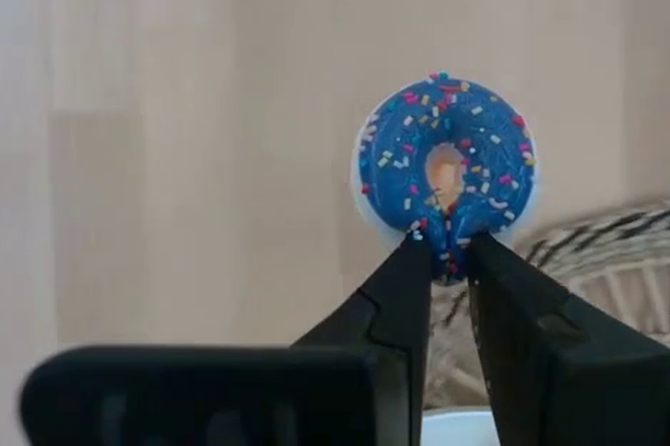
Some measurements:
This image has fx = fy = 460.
Compared to 2.4 centimetres, is the small blue-sprinkled toy donut wider? Return a boolean. Answer: true
